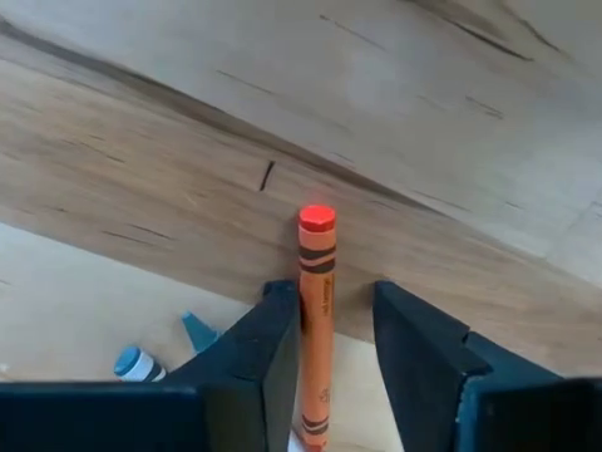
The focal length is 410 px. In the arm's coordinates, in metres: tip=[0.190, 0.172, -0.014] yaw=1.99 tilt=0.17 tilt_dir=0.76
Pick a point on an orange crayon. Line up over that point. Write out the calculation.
Orange crayon: pixel (317, 215)
Going straight down, the gripper lands at: (342, 294)
Gap right in the picture ≈ -0.008 m
Gap up in the picture ≈ 0.027 m
Picture right, in the arm's axes = (cos(yaw), sin(yaw)) = (cos(1.99), sin(1.99)) = (-0.407, 0.913)
Picture up, in the arm's axes = (-sin(yaw), cos(yaw)) = (-0.913, -0.407)
Move = gap right · picture right + gap up · picture up = -0.008 · (-0.407, 0.913) + 0.027 · (-0.913, -0.407) = (-0.021, -0.018) m
New position = tip + move = (0.190, 0.172) + (-0.021, -0.018) = (0.169, 0.154) m
Distance to move = √((-0.021)² + (-0.018)²) = 0.028 m
Lined up before the move (within 0.02 m)? 0.028 ≥ 0.02, so no
